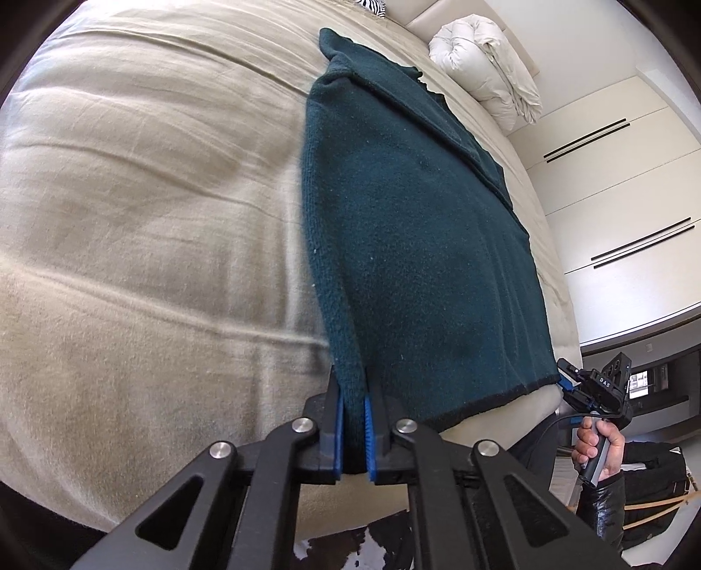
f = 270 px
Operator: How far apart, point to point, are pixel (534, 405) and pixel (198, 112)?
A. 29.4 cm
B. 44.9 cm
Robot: B
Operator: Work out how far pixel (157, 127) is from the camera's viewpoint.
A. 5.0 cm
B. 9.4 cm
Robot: B
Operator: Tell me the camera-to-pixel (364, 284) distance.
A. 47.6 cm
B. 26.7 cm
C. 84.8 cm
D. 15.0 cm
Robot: D
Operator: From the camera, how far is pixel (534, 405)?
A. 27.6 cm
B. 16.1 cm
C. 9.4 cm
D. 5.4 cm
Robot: A
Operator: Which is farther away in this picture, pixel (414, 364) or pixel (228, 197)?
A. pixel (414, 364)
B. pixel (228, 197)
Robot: A
